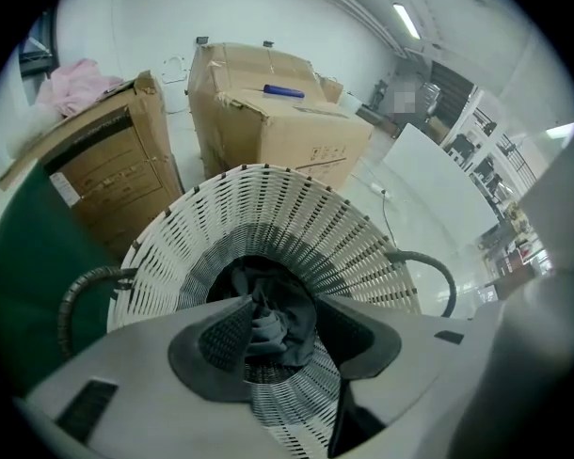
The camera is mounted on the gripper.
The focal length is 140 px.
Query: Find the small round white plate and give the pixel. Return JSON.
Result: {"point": null}
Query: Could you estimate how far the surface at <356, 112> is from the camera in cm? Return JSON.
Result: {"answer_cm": 310.0}
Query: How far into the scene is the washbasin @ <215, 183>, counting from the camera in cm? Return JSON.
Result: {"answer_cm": null}
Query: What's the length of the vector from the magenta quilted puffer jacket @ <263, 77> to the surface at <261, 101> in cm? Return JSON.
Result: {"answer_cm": null}
